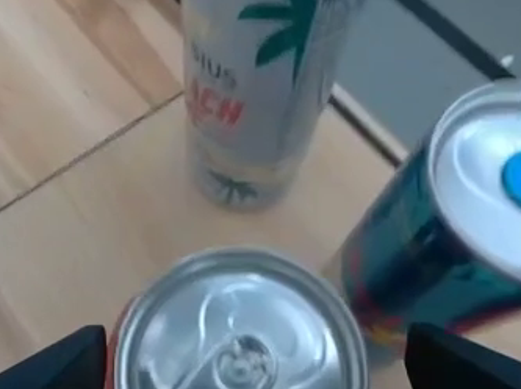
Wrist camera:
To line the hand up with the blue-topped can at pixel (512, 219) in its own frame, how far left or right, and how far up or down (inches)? right by 2.2 and up by 1.0
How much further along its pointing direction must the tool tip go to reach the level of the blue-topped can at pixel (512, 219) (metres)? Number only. 0.011
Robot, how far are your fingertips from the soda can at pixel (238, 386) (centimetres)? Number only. 1.1
